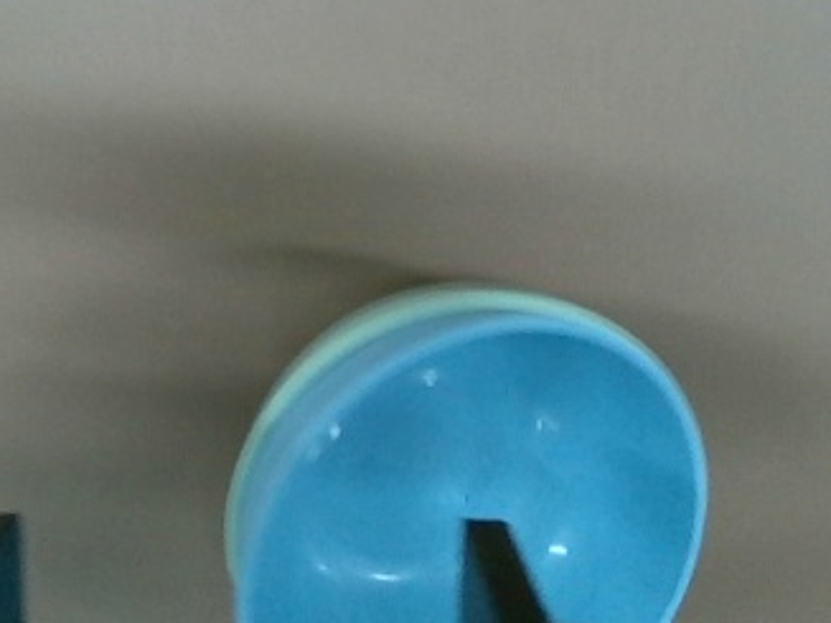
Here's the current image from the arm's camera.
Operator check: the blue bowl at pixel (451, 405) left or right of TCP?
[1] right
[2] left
[1]

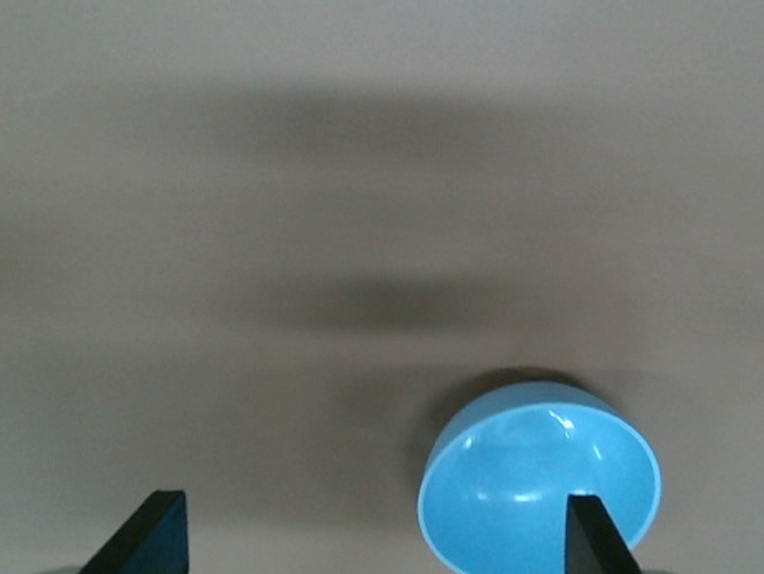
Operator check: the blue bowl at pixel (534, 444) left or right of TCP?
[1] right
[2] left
[1]

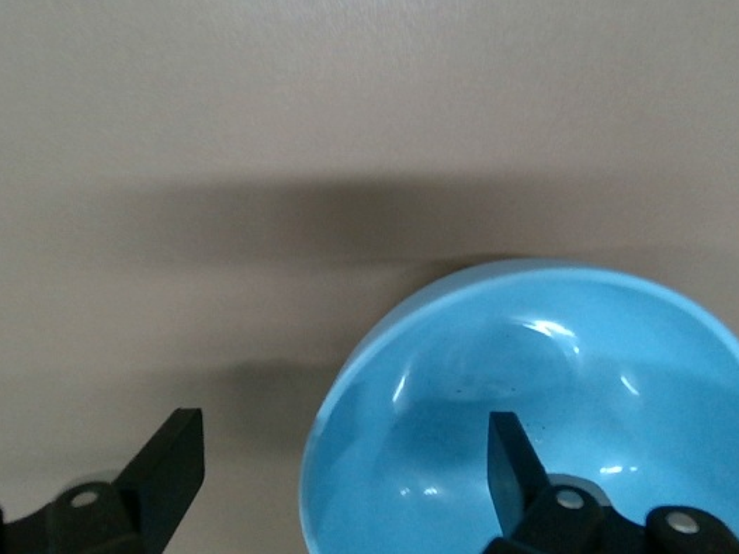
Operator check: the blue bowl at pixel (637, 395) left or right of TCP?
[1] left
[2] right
[2]

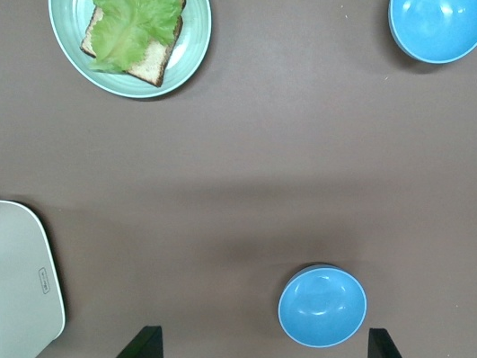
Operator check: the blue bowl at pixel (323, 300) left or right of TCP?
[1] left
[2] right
[2]

